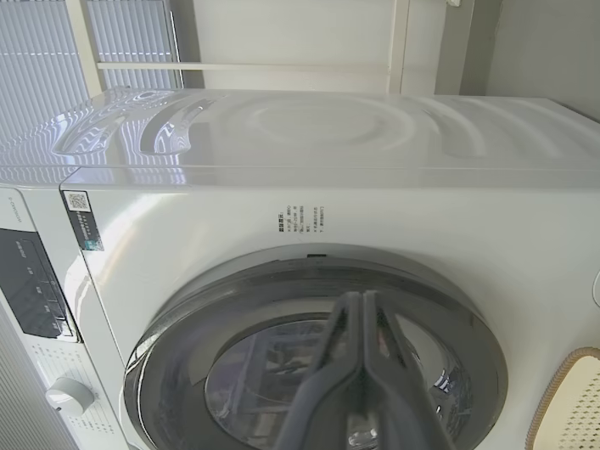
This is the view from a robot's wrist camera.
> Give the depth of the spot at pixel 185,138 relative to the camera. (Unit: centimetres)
48.2 centimetres
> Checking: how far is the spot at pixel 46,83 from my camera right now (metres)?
1.131 metres
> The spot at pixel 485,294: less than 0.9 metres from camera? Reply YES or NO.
YES
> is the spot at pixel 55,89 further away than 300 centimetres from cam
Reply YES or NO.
NO
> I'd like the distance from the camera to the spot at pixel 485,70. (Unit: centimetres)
98.6 centimetres
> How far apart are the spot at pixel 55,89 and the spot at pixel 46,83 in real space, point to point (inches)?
1.0 inches
